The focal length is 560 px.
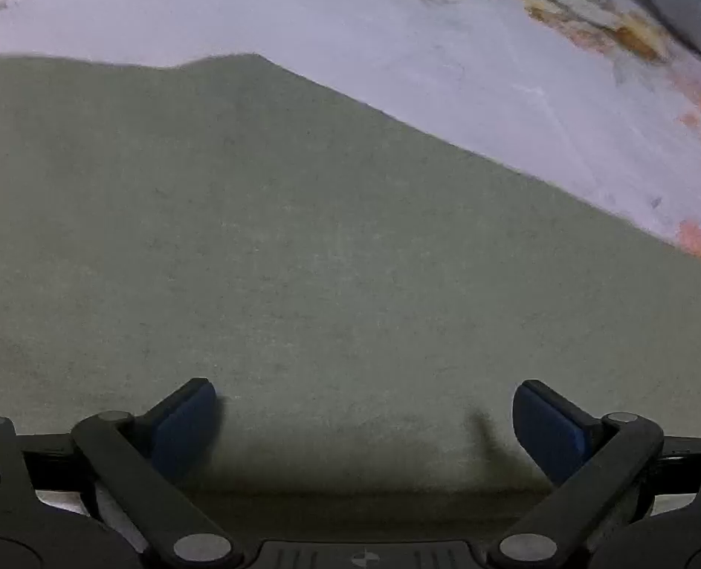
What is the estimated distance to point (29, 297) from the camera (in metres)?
0.184

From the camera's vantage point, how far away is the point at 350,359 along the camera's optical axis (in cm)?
21.2

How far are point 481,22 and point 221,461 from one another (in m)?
0.504

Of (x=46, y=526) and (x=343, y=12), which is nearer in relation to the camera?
(x=46, y=526)

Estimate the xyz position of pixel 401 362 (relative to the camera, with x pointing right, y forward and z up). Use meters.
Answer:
(0.020, 0.219, -0.031)

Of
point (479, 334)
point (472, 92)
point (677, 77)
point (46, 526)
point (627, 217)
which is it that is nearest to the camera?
point (46, 526)

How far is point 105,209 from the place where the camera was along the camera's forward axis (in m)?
0.219

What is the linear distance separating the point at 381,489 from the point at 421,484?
0.050 ft

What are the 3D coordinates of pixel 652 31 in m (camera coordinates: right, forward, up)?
(0.535, 0.804, 0.446)

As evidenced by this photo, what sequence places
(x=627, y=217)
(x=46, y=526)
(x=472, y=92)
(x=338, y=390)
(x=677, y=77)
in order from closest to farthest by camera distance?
(x=46, y=526)
(x=338, y=390)
(x=627, y=217)
(x=472, y=92)
(x=677, y=77)

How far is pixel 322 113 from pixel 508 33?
1.074 feet

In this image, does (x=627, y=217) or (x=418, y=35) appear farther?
(x=418, y=35)

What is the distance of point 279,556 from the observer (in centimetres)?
6.3

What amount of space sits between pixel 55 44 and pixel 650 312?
41.2 centimetres

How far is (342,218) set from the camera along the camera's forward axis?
0.258m

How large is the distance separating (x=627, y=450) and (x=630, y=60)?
0.682 metres

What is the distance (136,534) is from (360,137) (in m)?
0.259

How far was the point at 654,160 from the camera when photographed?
0.421 meters

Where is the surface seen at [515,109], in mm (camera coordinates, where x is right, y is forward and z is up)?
(127, 399, 134)

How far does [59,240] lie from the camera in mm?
203

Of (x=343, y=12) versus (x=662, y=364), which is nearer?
(x=662, y=364)

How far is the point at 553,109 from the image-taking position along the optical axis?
420 mm

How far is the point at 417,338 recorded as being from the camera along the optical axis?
0.750ft
